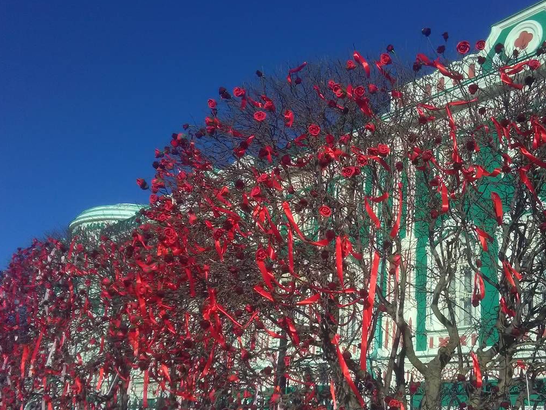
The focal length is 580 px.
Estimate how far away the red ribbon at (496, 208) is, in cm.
543.0
